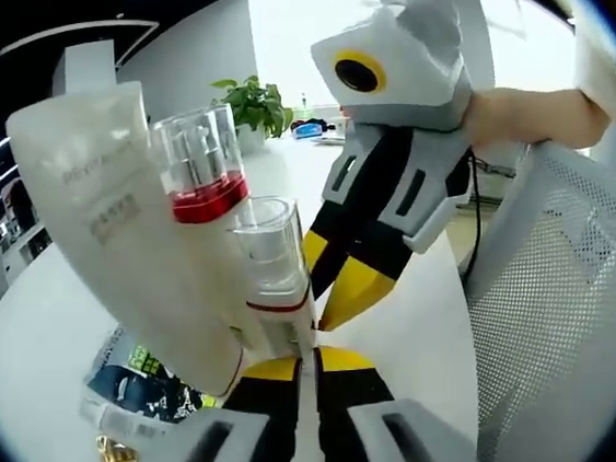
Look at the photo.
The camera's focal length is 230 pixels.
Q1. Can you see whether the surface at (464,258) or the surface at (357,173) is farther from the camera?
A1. Of the surface at (464,258) and the surface at (357,173), the one with the larger depth is the surface at (464,258).

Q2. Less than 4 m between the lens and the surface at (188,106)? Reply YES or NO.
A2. YES

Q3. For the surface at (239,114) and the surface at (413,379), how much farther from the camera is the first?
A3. Measured from the camera, the surface at (239,114) sits behind the surface at (413,379) by 0.607 m.

